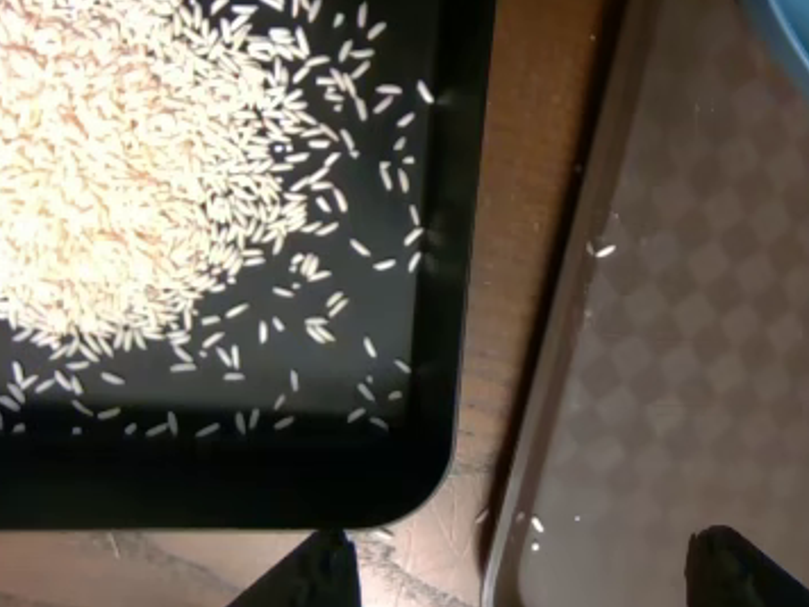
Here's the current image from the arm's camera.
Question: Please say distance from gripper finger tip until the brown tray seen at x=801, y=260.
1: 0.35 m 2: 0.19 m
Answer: 2

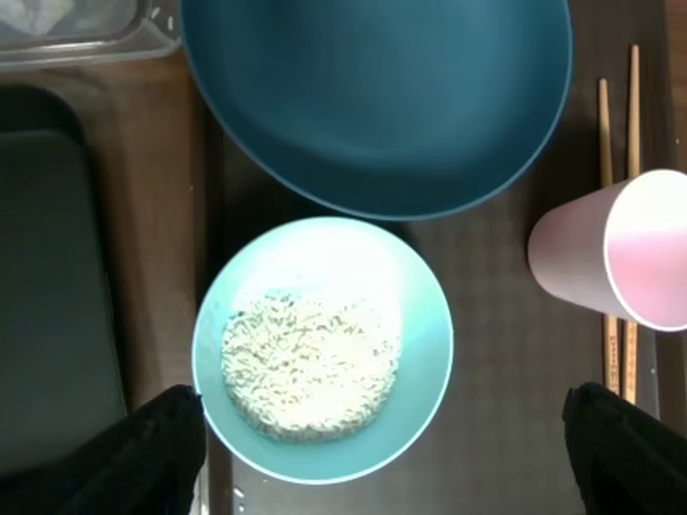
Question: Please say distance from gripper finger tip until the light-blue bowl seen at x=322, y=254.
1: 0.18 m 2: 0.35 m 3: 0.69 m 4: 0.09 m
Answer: 1

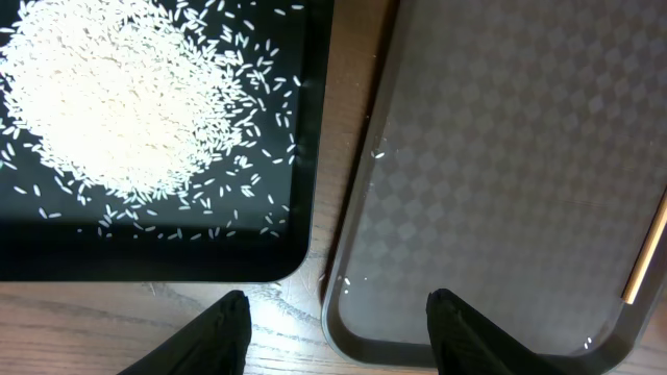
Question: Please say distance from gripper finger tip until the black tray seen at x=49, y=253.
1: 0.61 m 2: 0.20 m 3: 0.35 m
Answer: 2

